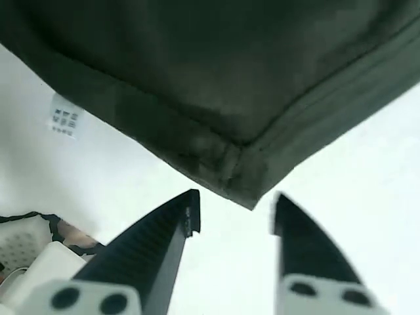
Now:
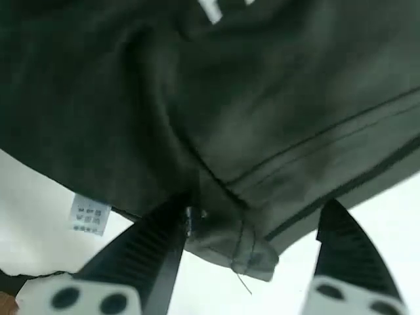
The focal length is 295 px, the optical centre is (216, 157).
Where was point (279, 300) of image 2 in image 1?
[260, 256]
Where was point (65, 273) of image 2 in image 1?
[39, 215]
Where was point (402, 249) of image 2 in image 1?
[391, 196]
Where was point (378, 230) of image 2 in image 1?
[367, 170]
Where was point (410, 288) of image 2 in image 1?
[398, 246]
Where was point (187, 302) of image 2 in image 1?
hidden
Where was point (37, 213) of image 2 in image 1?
[14, 138]
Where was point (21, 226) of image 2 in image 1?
out of view
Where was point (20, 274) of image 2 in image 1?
out of view
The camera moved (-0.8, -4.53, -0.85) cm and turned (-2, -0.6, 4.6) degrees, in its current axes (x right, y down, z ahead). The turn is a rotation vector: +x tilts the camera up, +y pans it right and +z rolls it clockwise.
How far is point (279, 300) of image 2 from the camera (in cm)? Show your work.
Match in image 1: (260, 256)
Lens distortion: small
Corrected for the turn = (260, 256) rotated by (2, 0.6, -4.6) degrees = (270, 241)
Parallax in y = 241 - 300 = -59 px
Pixels from centre = 241 - 157 = 84 px
Depth = (focal length * move down - pixels from centre * move ahead) / parallax = (295 * (-4.53) - 84 * (-0.85)) / (-59) = (-1336.35 - (-71.4)) / (-59) = -1264.95 / (-59) = 21.4 cm
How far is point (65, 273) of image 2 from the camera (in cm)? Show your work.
Match in image 1: (39, 215)
Lens distortion: small
Corrected for the turn = (39, 215) rotated by (2, 0.6, -4.6) degrees = (49, 218)
Parallax in y = 218 - 273 = -55 px
Pixels from centre = 218 - 157 = 61 px
Depth = (focal length * move down - pixels from centre * move ahead) / parallax = (295 * (-4.53) - 61 * (-0.85)) / (-55) = (-1336.35 - (-51.85)) / (-55) = -1284.5 / (-55) = 23.4 cm
